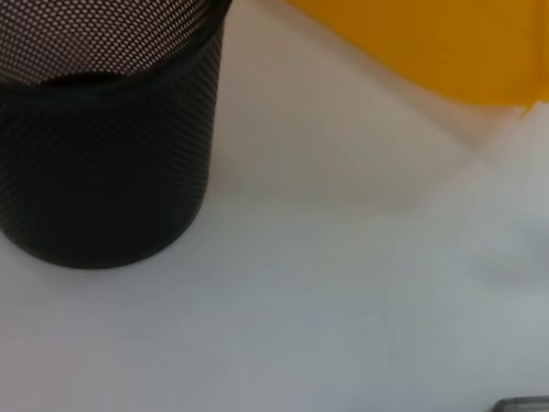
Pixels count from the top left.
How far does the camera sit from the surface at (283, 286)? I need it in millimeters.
Around 243 mm.

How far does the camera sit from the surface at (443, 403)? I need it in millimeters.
Around 231 mm.

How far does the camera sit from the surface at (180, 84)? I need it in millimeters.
Around 165 mm.

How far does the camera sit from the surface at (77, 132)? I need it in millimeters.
Around 162 mm.

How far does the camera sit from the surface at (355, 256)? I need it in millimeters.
Around 253 mm.

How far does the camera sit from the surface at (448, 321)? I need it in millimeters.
Around 246 mm.

